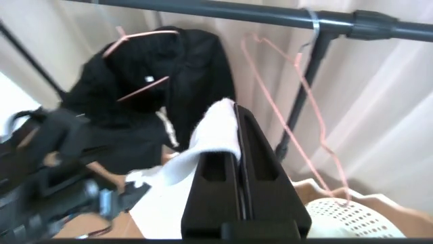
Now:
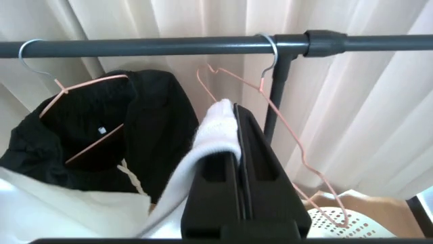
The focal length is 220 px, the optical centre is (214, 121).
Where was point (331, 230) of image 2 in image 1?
[346, 223]
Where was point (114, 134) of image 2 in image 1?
[159, 84]
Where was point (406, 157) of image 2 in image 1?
out of view
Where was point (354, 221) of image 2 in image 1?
[372, 221]
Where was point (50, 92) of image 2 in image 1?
[112, 36]
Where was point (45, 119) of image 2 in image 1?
[106, 60]
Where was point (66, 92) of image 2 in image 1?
[126, 39]
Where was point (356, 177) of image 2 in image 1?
[390, 180]
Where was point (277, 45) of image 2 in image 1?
[320, 21]
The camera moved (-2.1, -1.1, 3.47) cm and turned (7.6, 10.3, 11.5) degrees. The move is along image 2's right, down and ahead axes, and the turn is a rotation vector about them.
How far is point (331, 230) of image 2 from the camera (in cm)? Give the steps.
Same point in image 1: (346, 223)
Lens distortion: small
With the camera's turn undone = (346, 223) rotated by (-7.6, -10.3, -11.5) degrees = (323, 224)
Shift in x = 323 - 331 = -8 px, too small to triangulate
Depth by eye ≈ 110.7 cm
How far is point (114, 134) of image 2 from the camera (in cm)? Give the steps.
Same point in image 1: (159, 84)
Lens distortion: small
With the camera's turn undone = (159, 84) rotated by (-7.6, -10.3, -11.5) degrees = (112, 128)
Shift in y = 128 - 134 = -6 px, too small to triangulate
Depth by eye ≈ 49.0 cm
